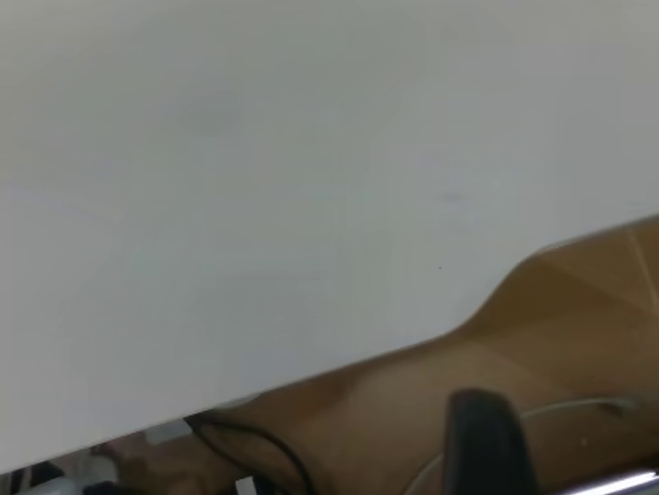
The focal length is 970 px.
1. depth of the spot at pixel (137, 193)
18 inches.
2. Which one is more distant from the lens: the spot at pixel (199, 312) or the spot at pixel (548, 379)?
The spot at pixel (548, 379).
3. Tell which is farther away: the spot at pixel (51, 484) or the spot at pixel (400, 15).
The spot at pixel (51, 484).
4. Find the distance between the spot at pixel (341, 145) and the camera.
18 inches.
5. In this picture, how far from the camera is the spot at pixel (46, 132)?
18 inches.
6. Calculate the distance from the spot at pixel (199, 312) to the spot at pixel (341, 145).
4 inches.
